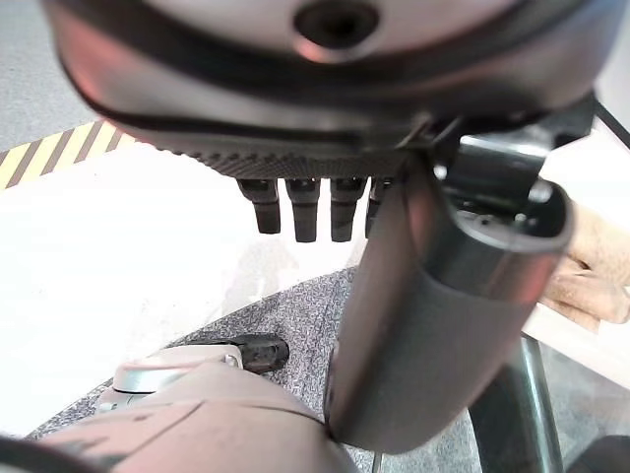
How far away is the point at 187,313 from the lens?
58.3cm

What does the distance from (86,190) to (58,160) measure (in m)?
0.090

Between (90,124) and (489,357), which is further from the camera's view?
(90,124)

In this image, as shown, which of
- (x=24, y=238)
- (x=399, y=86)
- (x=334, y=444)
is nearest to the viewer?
(x=399, y=86)

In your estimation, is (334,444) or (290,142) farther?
(334,444)

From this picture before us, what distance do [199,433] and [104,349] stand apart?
573mm

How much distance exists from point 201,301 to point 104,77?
60.0 centimetres

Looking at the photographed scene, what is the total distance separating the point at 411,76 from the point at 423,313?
45 mm

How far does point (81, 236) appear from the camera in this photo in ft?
1.895

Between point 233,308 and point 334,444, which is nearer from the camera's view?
point 334,444

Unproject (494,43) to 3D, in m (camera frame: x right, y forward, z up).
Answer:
(0.027, 0.048, 0.034)

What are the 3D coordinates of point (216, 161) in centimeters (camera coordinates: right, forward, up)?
(-2.8, 7.4, 2.2)

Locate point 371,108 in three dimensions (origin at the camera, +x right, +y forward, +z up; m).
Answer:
(0.008, 0.054, 0.026)

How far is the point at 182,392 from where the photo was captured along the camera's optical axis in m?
0.151

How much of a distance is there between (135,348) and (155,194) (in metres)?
0.306

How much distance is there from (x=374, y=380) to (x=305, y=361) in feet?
1.865

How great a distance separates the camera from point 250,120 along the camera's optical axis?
57 mm

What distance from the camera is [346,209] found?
139 millimetres

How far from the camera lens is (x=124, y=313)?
559mm

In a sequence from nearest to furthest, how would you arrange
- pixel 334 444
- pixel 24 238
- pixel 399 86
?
pixel 399 86
pixel 334 444
pixel 24 238

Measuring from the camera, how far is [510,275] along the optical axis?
0.055 meters

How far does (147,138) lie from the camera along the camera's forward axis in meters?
0.065

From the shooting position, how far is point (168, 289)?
0.587 meters
